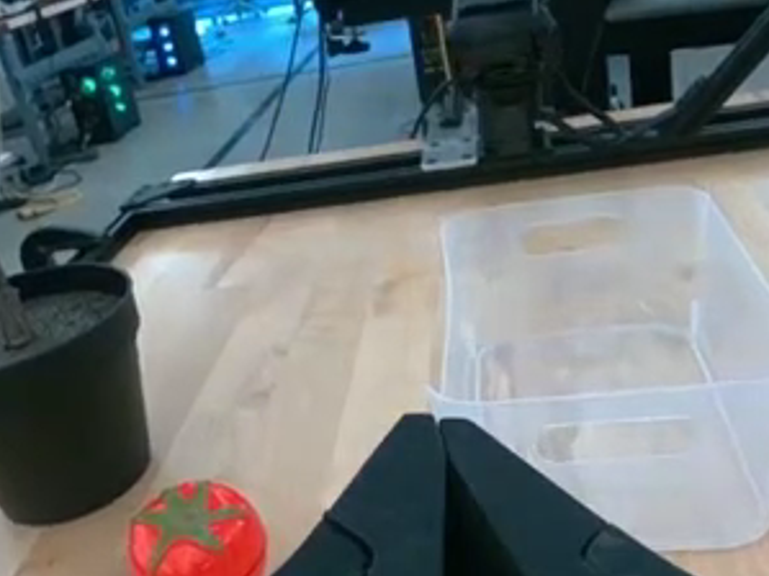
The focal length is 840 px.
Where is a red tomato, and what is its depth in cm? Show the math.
Pixel: (194, 528)
Opposite edges: (129, 550), (266, 550)
Size in the image = 266 − 129 = 137 px
Real size ≈ 5.3 cm
Depth = focal length × real size / size in the image = 840 × 5.3 / 137 = 32.5 cm
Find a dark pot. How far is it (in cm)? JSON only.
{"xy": [39, 420], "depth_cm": 37.6}
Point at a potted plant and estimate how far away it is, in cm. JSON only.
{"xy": [11, 363], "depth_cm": 35.6}
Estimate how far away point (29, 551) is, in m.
0.399
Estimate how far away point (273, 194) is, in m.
0.782
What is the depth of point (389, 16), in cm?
118.9
